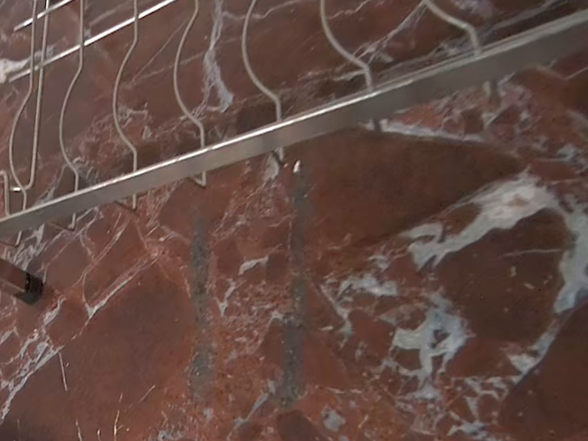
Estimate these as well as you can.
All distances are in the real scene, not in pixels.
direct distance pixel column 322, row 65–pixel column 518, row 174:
10.2 cm
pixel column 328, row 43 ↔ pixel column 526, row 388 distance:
17.2 cm
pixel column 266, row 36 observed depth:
31.2 cm
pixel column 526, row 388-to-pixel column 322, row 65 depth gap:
7.7 cm
